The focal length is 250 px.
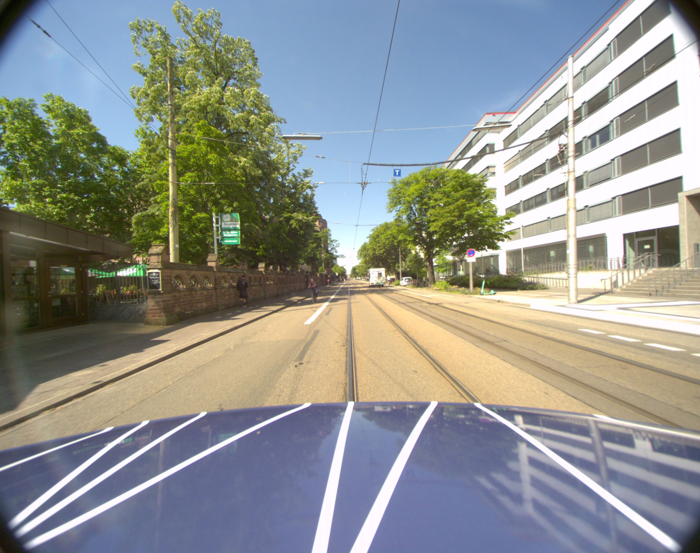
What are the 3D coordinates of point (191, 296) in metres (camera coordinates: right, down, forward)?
(-6.67, 0.71, 10.21)

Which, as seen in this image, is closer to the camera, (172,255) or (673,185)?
(172,255)

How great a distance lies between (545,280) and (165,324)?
27014 millimetres

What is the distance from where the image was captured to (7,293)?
5.74m

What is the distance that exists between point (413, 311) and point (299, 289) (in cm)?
2263

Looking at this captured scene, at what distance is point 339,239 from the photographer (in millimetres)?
71859

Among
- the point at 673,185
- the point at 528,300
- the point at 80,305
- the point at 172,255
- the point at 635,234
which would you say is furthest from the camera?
the point at 635,234

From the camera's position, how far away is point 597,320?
8.34m

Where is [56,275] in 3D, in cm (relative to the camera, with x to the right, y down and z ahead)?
(-994, -13, 829)

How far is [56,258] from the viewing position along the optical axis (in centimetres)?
853

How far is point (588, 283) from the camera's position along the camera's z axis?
17739 millimetres

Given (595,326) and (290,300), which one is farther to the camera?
(290,300)

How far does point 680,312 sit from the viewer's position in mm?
8223

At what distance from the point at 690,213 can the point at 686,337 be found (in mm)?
14016

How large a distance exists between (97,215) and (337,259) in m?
54.9

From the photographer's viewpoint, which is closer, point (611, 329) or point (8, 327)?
point (8, 327)

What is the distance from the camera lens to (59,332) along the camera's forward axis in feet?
25.5

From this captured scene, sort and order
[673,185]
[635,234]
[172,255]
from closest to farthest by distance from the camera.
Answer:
[172,255], [673,185], [635,234]

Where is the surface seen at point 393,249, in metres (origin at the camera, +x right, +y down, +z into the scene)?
(8.00, -5.70, 46.59)

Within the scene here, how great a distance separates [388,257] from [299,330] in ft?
167

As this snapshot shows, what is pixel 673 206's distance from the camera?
16.1 metres

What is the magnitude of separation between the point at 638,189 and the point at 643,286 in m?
10.3

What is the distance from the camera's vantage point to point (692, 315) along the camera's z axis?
7.64 m
